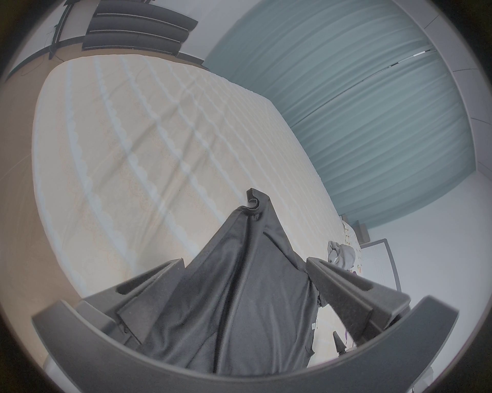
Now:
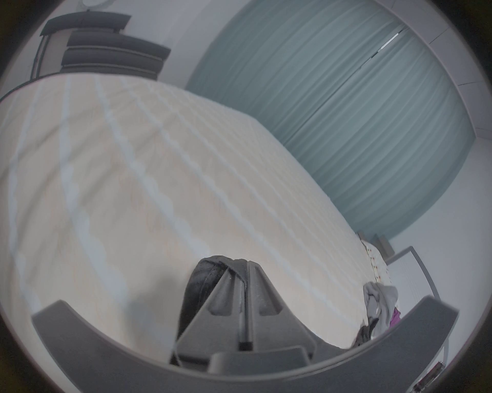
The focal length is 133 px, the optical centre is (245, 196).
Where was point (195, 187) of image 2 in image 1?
[244, 150]
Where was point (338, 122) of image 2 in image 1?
[342, 117]
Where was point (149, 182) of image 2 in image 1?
[229, 144]
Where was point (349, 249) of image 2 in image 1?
[324, 215]
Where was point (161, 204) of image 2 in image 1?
[235, 154]
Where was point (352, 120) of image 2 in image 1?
[354, 117]
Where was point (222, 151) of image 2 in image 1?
[251, 133]
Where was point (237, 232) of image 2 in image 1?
[259, 172]
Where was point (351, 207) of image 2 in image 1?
[339, 192]
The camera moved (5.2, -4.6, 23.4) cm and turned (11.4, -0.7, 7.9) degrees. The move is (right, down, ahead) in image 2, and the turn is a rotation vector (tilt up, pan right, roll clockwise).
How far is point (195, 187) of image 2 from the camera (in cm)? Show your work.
Match in image 1: (244, 150)
Lens distortion: small
With the camera's turn undone = (244, 150) rotated by (-11.4, 0.7, -7.9) degrees = (241, 178)
Parallax in x = 241 - 195 = 46 px
Pixels from centre = 241 - 245 = -4 px
Depth = (focal length * move right - pixels from centre * move ahead) / parallax = (133 * 5.2 - (-4) * 23.4) / 46 = (691.6 - (-93.6)) / 46 = 785.2 / 46 = 17.1 cm
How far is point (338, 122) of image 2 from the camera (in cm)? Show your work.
Match in image 1: (342, 117)
Lens distortion: too large to triangulate
Depth by eye: about 97.5 cm
